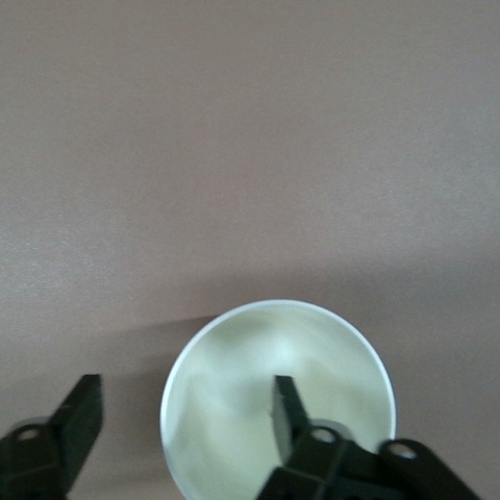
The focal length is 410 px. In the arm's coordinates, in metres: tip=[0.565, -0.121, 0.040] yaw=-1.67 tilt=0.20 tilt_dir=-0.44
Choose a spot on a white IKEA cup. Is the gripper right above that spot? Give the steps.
White IKEA cup: at (216, 424)
Going straight down, the gripper lands at: (186, 407)
Gap right in the picture ≈ 0.014 m
Gap up in the picture ≈ -0.017 m
Picture right, in the arm's axes = (cos(yaw), sin(yaw)) = (cos(-1.67), sin(-1.67)) = (-0.099, -0.995)
Picture up, in the arm's axes = (-sin(yaw), cos(yaw)) = (0.995, -0.099)
Move = gap right * picture right + gap up * picture up = 0.014 * (-0.099, -0.995) + (-0.017) * (0.995, -0.099) = (-0.018, -0.012) m
New position = tip + move = (0.565, -0.121) + (-0.018, -0.012) = (0.547, -0.133) m
Distance to move = sqrt((-0.018)^2 + (-0.012)^2) = 0.022 m
Lined up (within 0.02 m)? 0.022 >= 0.02, so no
